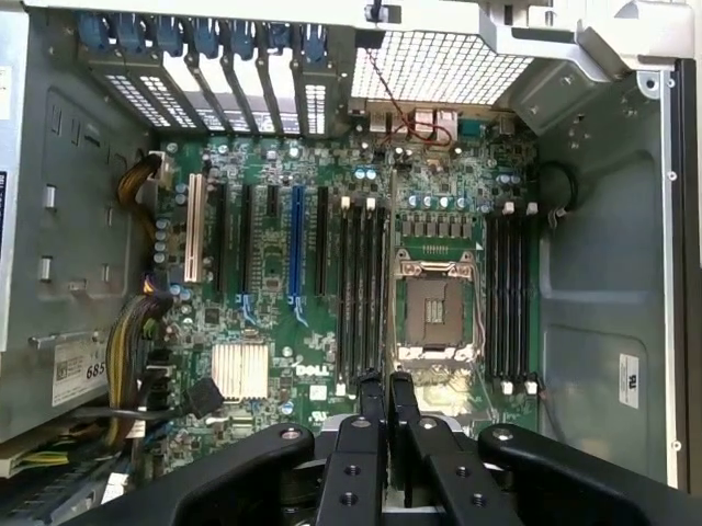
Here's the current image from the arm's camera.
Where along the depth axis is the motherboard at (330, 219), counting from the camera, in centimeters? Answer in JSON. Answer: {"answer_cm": 36}
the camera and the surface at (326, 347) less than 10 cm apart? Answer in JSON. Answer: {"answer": false}
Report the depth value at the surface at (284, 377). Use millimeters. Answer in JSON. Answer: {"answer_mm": 350}
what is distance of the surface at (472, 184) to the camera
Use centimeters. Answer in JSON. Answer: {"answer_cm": 37}
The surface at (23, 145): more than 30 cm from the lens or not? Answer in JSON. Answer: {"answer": false}
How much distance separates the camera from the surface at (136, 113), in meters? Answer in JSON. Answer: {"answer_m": 0.32}
